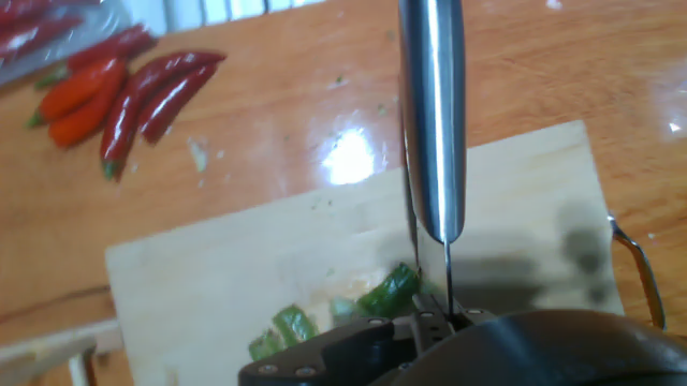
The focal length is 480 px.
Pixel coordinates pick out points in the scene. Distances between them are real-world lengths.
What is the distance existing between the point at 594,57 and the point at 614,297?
0.164m

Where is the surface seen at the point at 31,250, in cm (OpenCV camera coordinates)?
(-23.1, 4.0, 35.3)

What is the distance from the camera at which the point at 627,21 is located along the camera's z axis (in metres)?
0.339

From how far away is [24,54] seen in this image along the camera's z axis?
0.349 metres

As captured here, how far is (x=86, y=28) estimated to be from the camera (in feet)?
1.141

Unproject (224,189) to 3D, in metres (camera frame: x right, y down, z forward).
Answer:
(-0.090, -0.004, 0.348)

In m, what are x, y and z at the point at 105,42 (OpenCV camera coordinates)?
(-0.172, -0.108, 0.344)

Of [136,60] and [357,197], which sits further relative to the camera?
[136,60]

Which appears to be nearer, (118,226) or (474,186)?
(474,186)

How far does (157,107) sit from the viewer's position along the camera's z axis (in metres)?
0.341

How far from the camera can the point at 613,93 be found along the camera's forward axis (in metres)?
0.338

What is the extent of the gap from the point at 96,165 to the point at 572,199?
333 millimetres

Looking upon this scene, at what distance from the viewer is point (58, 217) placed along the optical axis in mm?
353

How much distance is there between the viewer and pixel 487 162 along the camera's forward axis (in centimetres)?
32.7

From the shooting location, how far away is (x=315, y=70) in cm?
34.8

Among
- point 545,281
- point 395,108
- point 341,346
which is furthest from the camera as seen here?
point 395,108

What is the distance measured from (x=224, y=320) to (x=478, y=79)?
0.790ft

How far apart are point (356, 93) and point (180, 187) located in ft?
0.469

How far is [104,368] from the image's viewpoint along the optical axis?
34.6 centimetres

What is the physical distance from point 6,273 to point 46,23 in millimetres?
183

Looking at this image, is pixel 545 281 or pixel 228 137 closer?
pixel 545 281

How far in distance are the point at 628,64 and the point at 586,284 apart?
6.11 inches

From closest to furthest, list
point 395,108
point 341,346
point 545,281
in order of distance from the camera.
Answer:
point 341,346 < point 545,281 < point 395,108
